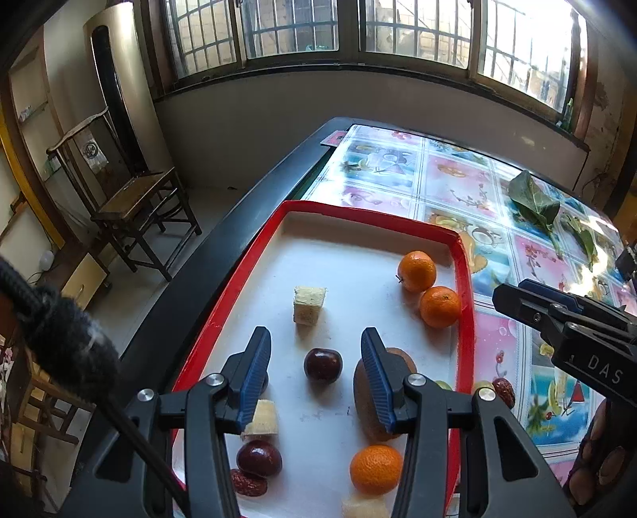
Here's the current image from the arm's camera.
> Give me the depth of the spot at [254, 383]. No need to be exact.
Approximately 0.08 m
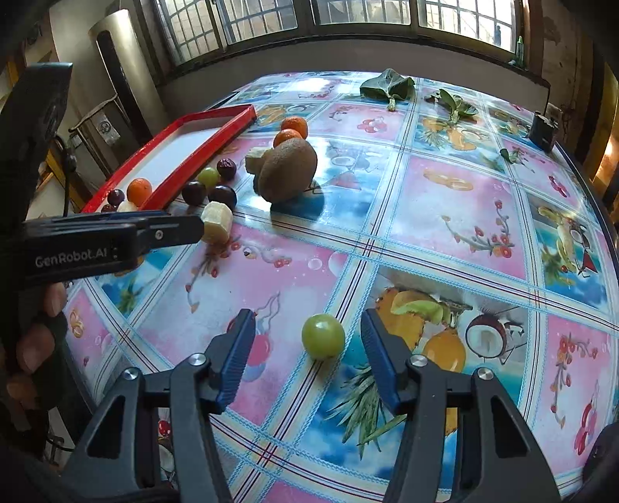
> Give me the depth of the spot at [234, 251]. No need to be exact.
Approximately 0.18 m
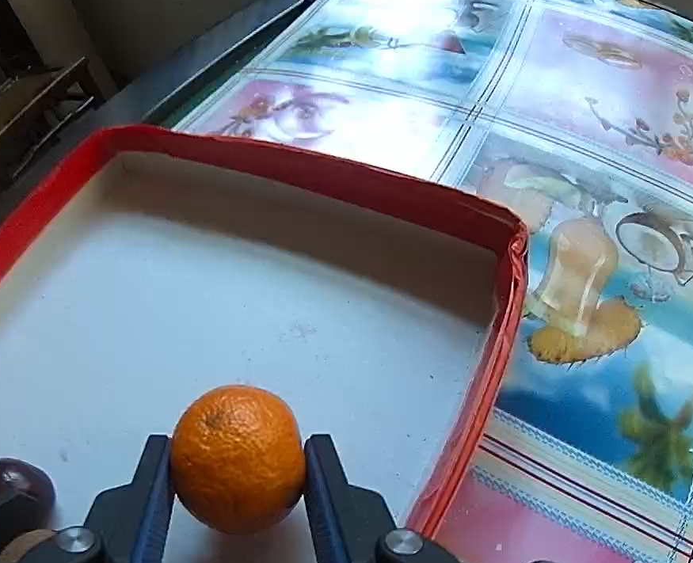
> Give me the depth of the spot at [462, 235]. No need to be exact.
Approximately 0.16 m
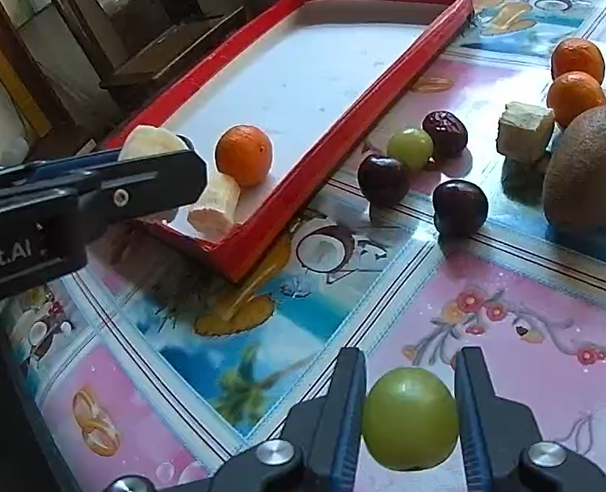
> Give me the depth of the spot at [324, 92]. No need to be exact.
Approximately 0.34 m
